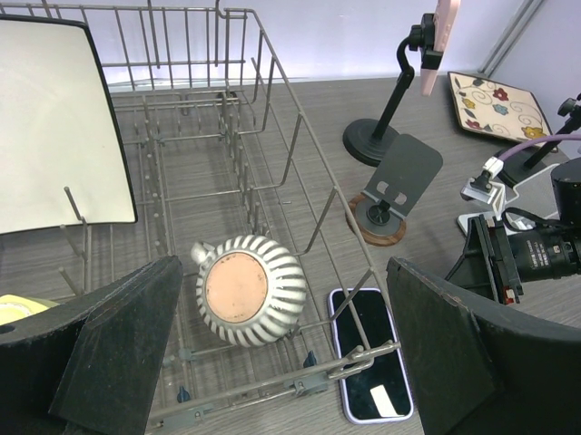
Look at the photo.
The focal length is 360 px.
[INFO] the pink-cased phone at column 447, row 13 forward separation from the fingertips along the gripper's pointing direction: 36 centimetres
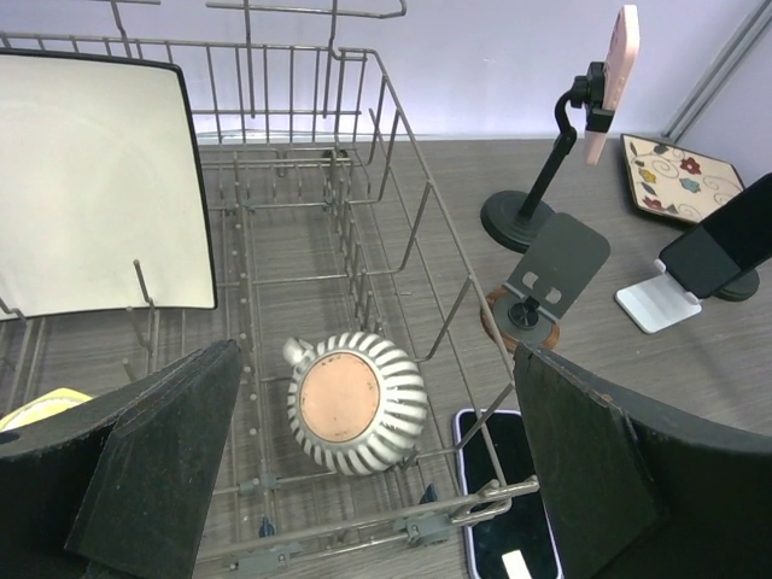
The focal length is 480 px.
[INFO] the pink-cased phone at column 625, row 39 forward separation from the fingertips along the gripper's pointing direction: 36 centimetres
